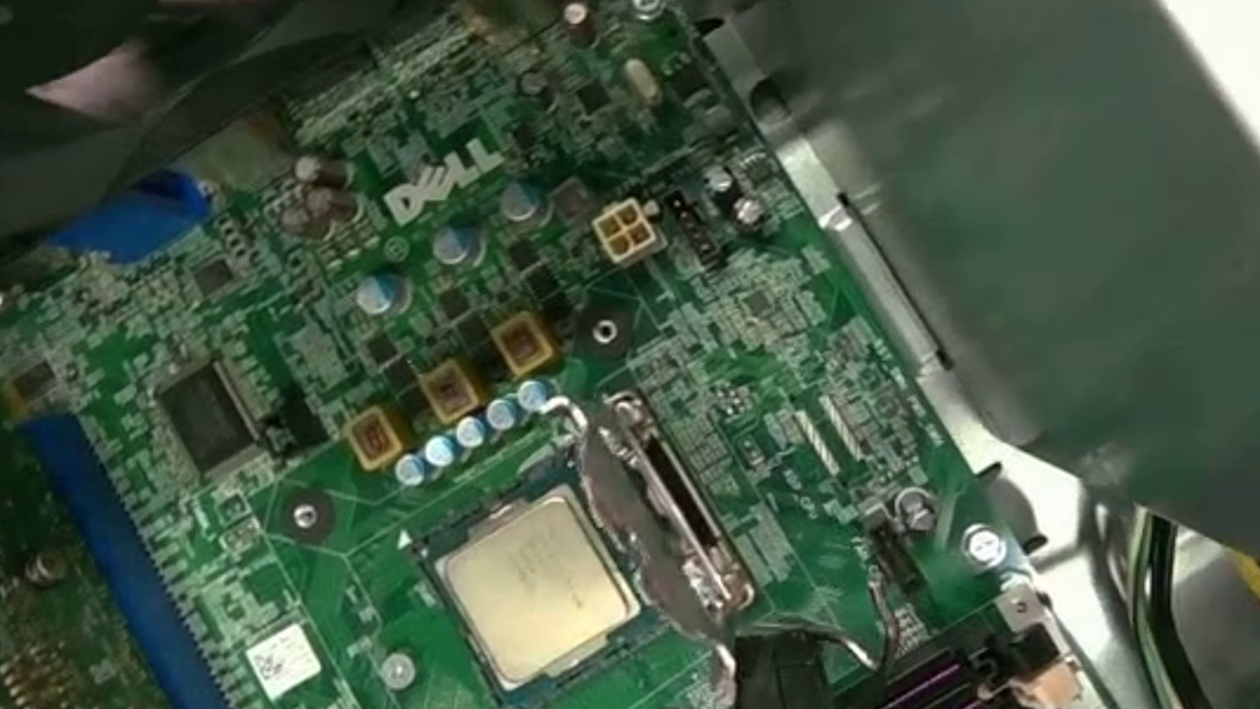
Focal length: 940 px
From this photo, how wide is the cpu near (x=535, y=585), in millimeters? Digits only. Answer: 31
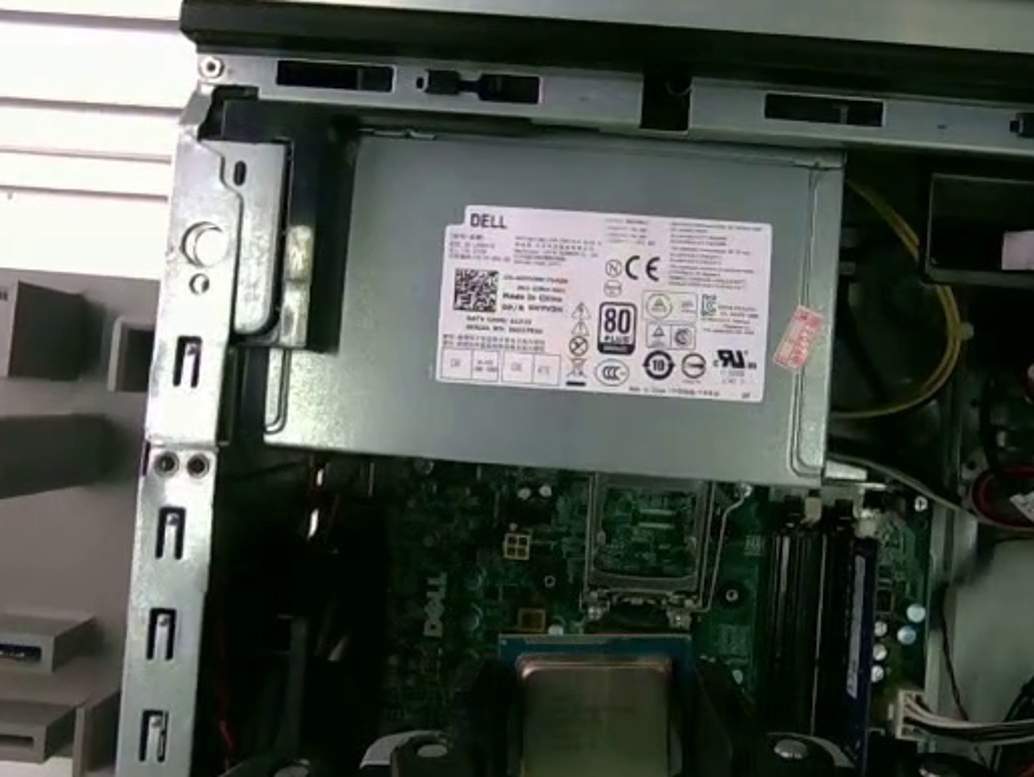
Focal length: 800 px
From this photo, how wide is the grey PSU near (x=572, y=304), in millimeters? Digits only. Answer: 106
